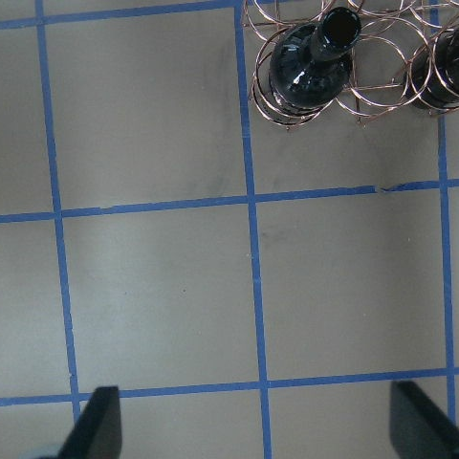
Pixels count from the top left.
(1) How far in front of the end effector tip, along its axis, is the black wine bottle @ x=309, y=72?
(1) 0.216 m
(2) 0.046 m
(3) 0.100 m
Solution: (1)
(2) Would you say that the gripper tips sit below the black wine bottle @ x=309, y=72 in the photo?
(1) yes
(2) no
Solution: (1)
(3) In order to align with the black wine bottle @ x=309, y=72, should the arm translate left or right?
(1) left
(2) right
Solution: (2)
